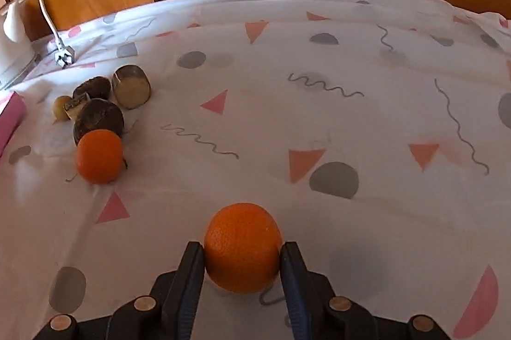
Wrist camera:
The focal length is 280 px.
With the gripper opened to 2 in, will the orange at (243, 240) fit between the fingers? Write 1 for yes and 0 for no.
1
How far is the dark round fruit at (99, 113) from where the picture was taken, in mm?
~211 mm
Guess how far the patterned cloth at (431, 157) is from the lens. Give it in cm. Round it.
~16 cm
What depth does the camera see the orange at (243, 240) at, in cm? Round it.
~11 cm
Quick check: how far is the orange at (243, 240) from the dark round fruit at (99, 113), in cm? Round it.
~17 cm
